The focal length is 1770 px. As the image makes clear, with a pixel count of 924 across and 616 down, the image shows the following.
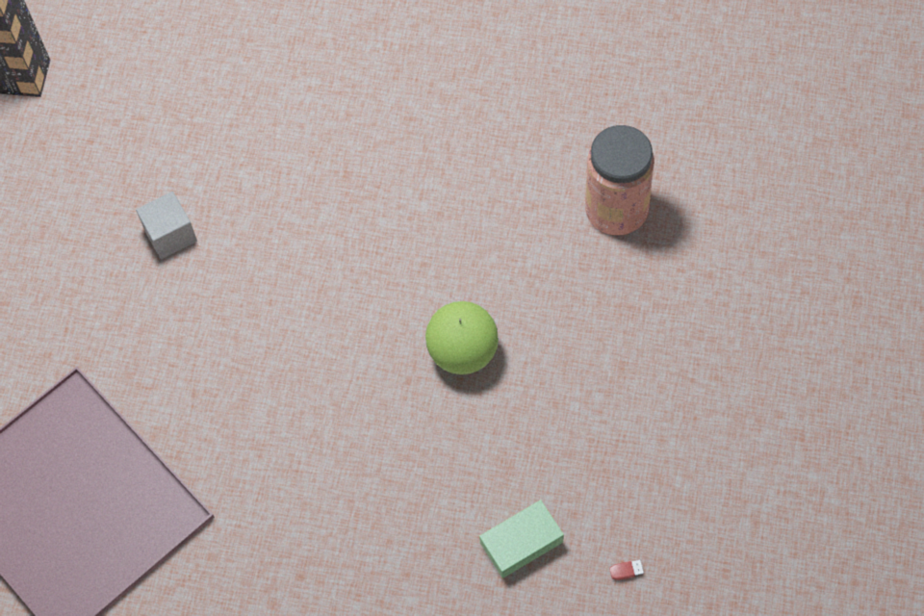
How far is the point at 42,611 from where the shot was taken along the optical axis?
185.2 centimetres

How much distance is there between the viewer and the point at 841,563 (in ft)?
6.06

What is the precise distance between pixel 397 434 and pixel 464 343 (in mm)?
128

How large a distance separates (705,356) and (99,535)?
26.88 inches

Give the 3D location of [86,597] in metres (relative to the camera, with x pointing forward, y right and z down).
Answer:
(1.857, -0.393, 0.303)

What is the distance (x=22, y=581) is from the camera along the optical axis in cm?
186.7

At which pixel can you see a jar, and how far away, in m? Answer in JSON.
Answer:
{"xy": [619, 180], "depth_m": 1.908}

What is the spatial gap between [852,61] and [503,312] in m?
0.53

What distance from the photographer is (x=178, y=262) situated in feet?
6.65

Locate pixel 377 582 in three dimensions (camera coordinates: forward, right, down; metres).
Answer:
(1.856, -0.088, 0.287)

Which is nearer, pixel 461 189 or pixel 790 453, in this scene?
pixel 790 453

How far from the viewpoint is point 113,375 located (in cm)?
196.9

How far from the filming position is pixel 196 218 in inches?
80.76

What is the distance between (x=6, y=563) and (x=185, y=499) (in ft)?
0.65

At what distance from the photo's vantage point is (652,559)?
185.5cm

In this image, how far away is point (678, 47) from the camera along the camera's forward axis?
2.13 meters

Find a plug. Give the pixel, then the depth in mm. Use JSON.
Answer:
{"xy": [626, 570], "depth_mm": 1843}

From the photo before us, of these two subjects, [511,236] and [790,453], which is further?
[511,236]
